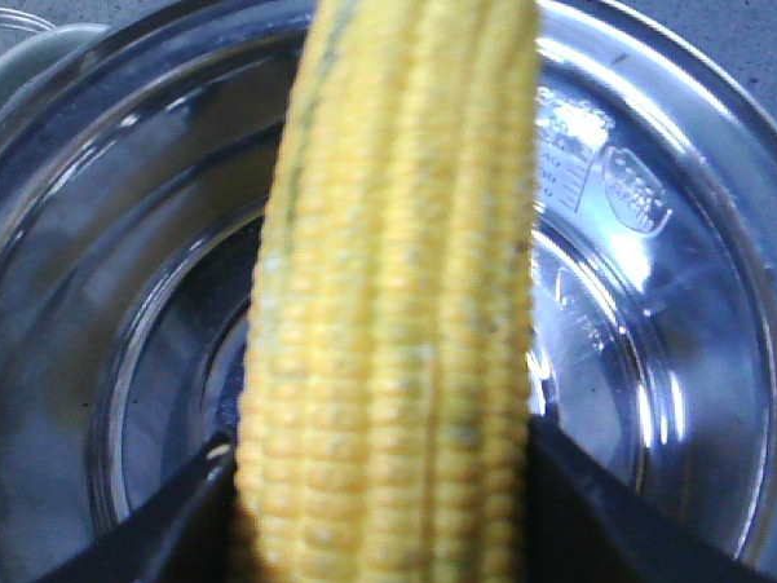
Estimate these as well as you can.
- State the distance between the gripper fingertips and the corn at (x=385, y=394). Roughly is fine.
- 3cm
